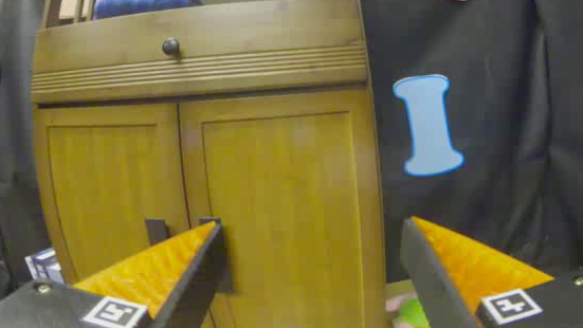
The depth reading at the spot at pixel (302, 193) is 49 cm.
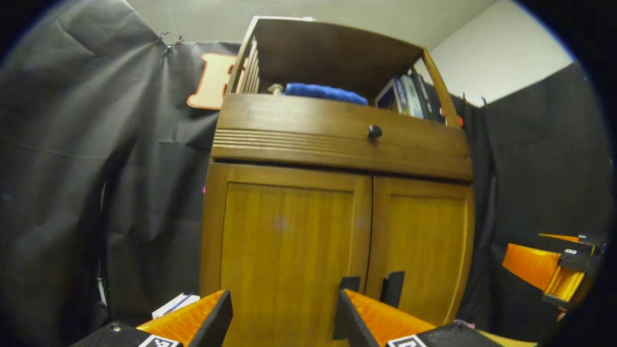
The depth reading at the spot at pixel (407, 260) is 34 cm.
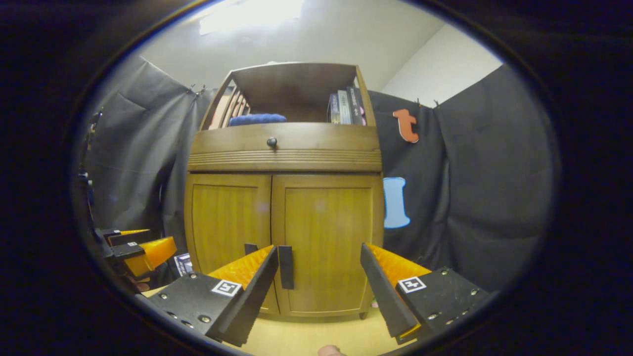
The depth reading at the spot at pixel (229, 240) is 34 cm.
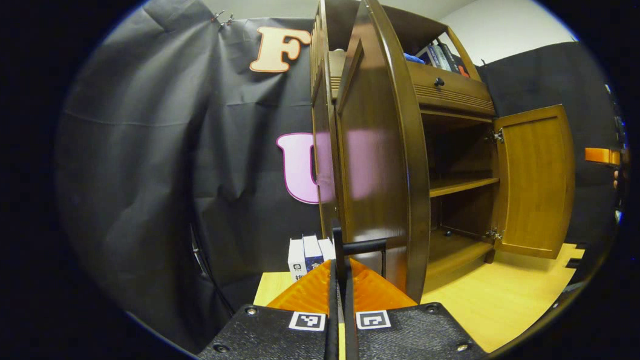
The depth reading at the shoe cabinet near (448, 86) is 37 cm.
